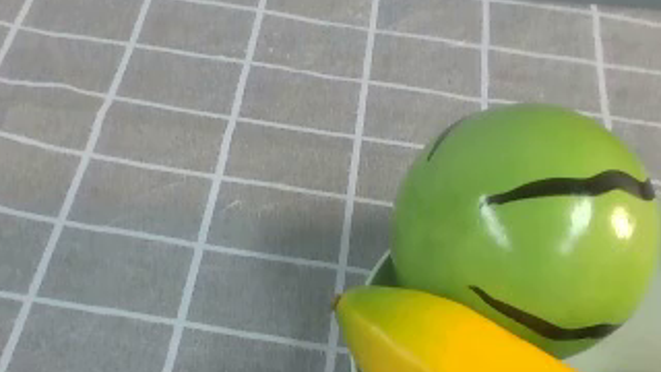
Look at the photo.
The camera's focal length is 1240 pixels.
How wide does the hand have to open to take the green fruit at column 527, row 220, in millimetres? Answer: Probably around 78 mm.
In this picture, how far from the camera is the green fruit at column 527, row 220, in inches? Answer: Estimated at 14.1 in.
